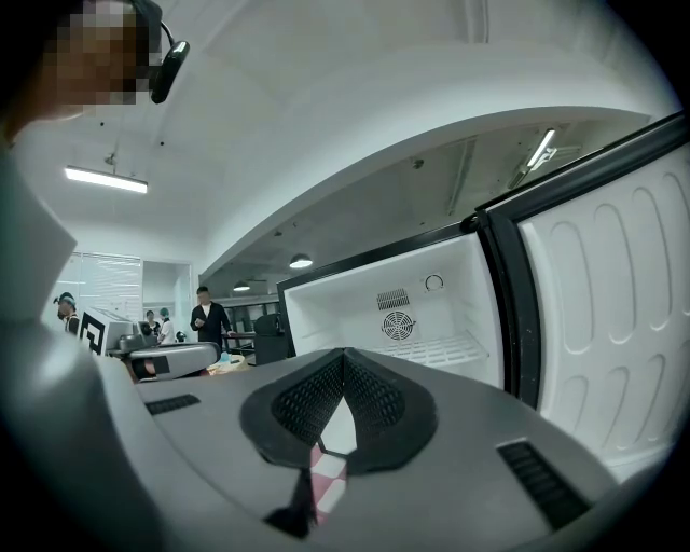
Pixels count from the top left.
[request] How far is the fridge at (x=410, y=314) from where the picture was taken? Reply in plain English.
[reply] I'd say 426 mm.
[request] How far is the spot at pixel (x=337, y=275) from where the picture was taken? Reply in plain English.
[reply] I'd say 292 mm.
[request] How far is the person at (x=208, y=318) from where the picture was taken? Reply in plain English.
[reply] I'd say 2043 mm.
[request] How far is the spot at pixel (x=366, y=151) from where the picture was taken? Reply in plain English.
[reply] I'd say 1110 mm.
